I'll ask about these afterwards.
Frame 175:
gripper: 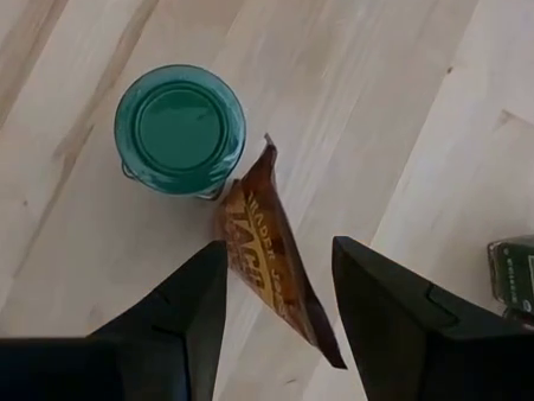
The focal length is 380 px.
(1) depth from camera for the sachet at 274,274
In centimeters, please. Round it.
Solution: 14
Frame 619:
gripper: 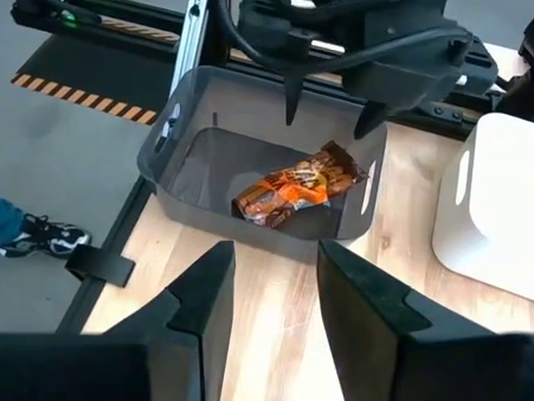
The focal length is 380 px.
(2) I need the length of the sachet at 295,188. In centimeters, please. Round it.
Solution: 11
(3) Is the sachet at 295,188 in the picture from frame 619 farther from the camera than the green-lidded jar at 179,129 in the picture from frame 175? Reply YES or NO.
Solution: YES
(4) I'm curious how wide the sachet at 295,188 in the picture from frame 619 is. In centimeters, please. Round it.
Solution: 4
